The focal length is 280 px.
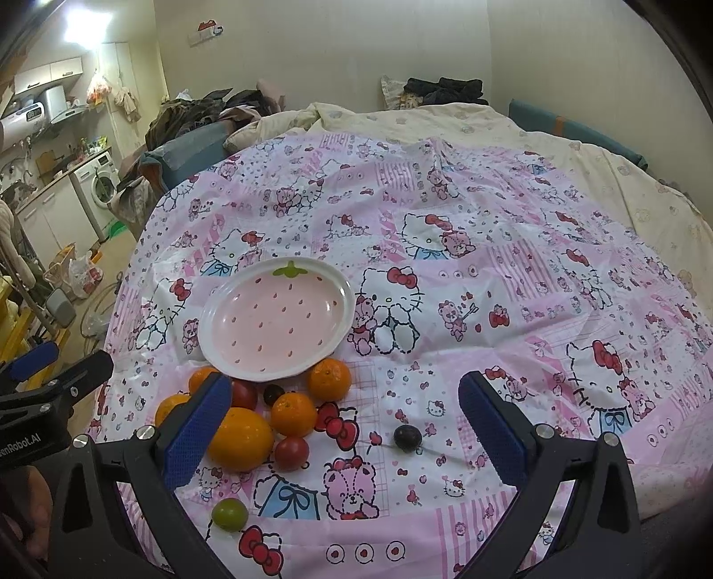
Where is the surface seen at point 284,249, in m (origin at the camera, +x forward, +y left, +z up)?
(0.429, 0.098, 0.076)

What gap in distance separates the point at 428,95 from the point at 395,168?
1.058 meters

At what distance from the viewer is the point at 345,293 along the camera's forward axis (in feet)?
1.108

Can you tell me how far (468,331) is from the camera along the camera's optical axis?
29.5 cm

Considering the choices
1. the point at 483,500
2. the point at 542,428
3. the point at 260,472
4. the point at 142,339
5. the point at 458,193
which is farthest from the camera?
the point at 458,193

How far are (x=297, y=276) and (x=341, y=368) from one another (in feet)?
0.565

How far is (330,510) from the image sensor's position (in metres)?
0.173

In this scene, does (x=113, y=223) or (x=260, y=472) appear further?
(x=113, y=223)

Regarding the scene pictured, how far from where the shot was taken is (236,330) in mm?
336

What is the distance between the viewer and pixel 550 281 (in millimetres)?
308

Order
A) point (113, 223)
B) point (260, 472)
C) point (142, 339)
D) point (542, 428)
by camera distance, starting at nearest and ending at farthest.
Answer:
point (542, 428)
point (260, 472)
point (142, 339)
point (113, 223)

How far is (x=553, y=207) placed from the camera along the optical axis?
46.7cm

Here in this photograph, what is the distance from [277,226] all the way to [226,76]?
55.17 inches

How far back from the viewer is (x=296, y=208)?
53.2 centimetres

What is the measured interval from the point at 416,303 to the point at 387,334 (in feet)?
0.180

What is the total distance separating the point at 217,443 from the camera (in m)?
0.190

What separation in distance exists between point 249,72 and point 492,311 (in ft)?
5.490

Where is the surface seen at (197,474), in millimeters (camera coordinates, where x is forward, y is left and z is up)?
(194, 141, -169)

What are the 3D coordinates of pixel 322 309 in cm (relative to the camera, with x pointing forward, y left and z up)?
(34.8, 2.9, -1.6)

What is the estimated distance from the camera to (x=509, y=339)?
28.3cm

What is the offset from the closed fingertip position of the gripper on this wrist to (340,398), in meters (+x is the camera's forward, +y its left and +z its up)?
(0.125, 0.006, -0.062)

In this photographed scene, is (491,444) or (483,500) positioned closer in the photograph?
(491,444)

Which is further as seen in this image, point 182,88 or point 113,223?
point 113,223

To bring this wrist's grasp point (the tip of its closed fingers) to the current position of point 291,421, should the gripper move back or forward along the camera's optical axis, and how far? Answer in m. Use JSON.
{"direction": "forward", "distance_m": 0.093}

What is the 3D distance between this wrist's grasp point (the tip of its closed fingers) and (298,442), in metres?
0.129

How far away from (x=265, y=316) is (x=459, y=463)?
283mm

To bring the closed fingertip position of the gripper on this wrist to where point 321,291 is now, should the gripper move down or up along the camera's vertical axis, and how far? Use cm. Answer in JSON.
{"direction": "up", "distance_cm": 4.3}
